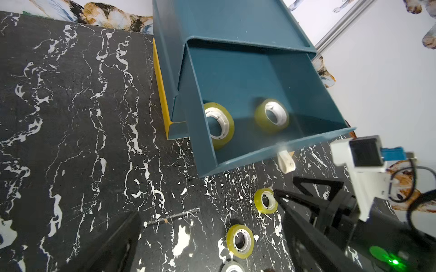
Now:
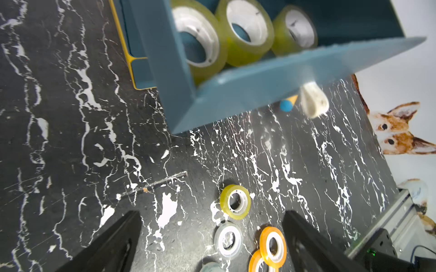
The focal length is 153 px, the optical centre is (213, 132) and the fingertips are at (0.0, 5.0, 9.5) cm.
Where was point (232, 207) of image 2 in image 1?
[237, 246]
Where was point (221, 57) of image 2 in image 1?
[230, 132]
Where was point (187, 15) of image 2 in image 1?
[213, 110]
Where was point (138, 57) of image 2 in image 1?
[175, 122]
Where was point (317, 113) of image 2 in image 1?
[288, 171]
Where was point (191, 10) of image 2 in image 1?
[215, 108]
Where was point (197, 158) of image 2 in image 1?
[208, 197]
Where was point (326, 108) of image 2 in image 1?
[293, 168]
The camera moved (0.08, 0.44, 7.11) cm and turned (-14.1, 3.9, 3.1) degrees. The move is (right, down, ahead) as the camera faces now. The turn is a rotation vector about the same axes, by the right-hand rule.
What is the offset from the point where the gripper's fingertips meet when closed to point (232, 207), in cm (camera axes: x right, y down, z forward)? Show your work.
Same point in image 1: (237, 246)
Lens distortion: small, but non-square pixels can throw off triangulation
Estimated depth ≈ 25.6 cm
Right of the camera ≈ 3.3 cm
Down from the camera ≈ 11.8 cm
Offset = (right, down, depth) − fingertips = (3.3, 11.8, 25.6) − (0.0, 5.0, 9.5) = (3.3, 6.8, 16.1) cm
Between the fingers? no
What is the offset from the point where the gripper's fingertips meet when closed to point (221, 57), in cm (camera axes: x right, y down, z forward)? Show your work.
Same point in image 1: (230, 132)
Lens distortion: small, but non-square pixels can throw off triangulation
Estimated depth ≈ 10.1 cm
Right of the camera ≈ 0.6 cm
Down from the camera ≈ -4.7 cm
Offset = (right, down, depth) − fingertips = (0.6, -4.7, 10.1) − (0.0, 5.0, 9.5) = (0.6, -9.7, 0.6) cm
Between the fingers? no
